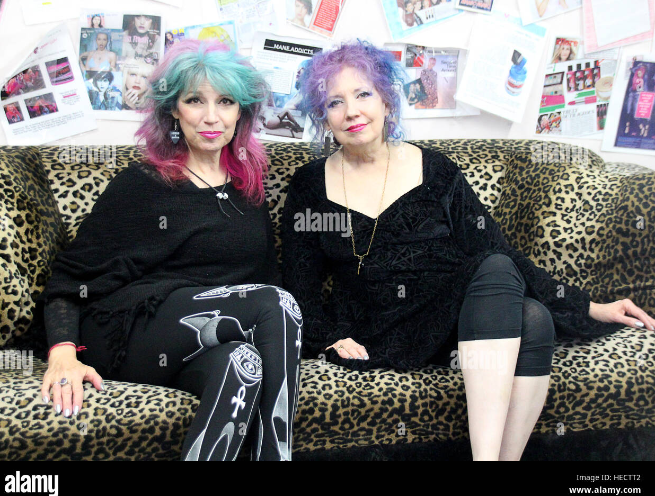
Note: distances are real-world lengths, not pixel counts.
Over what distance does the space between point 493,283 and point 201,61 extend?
0.92 meters

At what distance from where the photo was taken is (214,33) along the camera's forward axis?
6.75ft

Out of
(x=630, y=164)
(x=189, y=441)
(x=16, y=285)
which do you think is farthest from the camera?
(x=630, y=164)

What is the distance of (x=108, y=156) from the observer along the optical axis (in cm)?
189

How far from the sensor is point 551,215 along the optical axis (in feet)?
6.27

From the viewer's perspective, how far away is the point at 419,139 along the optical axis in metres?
2.24

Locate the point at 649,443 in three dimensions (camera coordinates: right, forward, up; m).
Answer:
(0.94, 1.81, -0.57)

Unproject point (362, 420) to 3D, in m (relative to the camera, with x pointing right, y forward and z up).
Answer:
(0.08, 1.47, -0.41)

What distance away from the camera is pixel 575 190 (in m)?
1.91

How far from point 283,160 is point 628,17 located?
4.42ft

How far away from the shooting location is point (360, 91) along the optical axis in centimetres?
167

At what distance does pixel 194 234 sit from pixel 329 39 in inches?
37.1

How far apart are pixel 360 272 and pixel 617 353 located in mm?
683

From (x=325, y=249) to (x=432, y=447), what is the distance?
25.4 inches

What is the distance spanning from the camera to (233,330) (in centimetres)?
135

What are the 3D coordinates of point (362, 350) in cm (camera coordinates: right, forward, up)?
(9, 161, -27)

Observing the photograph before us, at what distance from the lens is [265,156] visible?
181 centimetres

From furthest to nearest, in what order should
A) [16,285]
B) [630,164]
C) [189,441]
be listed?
[630,164] → [16,285] → [189,441]

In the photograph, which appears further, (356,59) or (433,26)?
(433,26)

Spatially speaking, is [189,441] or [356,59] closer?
[189,441]

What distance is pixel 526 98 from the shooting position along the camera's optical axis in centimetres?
222

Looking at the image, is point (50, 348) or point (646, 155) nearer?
point (50, 348)

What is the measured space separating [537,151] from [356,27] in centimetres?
74
